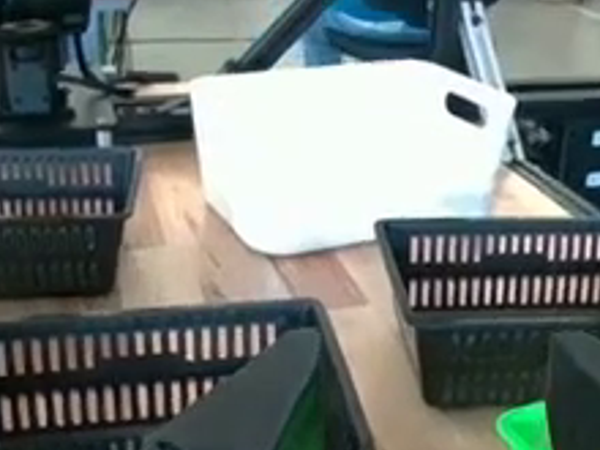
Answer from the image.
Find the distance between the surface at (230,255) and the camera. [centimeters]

I'd say 57.3 cm.

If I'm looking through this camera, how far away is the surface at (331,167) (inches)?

21.7 in, roughly.

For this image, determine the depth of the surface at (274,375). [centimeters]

Approximately 9.1 cm.

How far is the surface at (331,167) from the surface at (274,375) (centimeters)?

Around 46.3 cm.

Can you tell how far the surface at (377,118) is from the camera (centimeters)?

Maybe 70.0 cm.

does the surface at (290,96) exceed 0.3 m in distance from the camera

Yep

